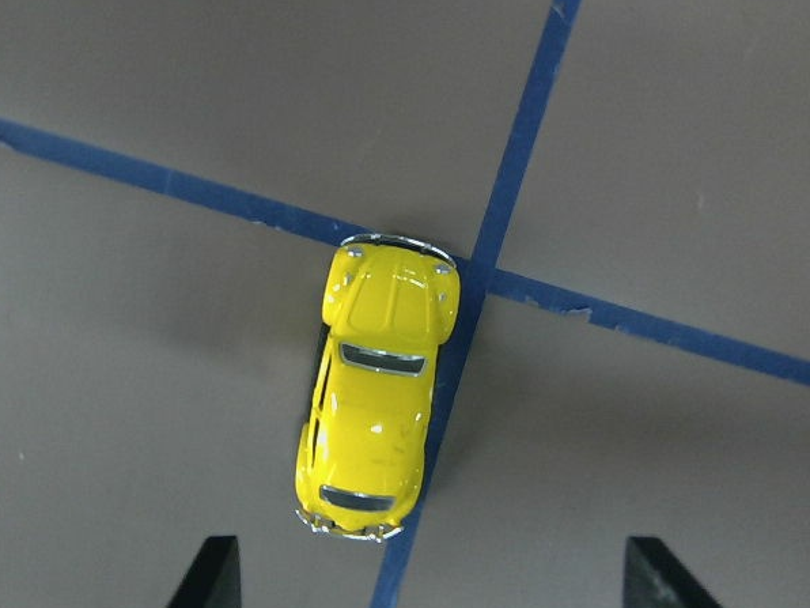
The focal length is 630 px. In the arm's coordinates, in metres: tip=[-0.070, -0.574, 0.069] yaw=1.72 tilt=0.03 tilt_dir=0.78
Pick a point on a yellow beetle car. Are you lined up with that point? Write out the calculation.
Yellow beetle car: pixel (392, 295)
Spot straight below the gripper: (415, 489)
Offset right in the picture ~ -0.007 m
Offset up in the picture ~ 0.062 m
Picture right, in the arm's axes = (cos(yaw), sin(yaw)) = (cos(1.72), sin(1.72)) = (-0.149, 0.989)
Picture up, in the arm's axes = (-sin(yaw), cos(yaw)) = (-0.989, -0.149)
Move = offset right * picture right + offset up * picture up = -0.007 * (-0.149, 0.989) + 0.062 * (-0.989, -0.149) = (-0.060, -0.016) m
Goal = tip + move = (-0.070, -0.574) + (-0.060, -0.016) = (-0.130, -0.590) m
Distance to move = sqrt((-0.060)**2 + (-0.016)**2) = 0.062 m
Lined up (within 0.02 m)? 0.062 >= 0.02, so no
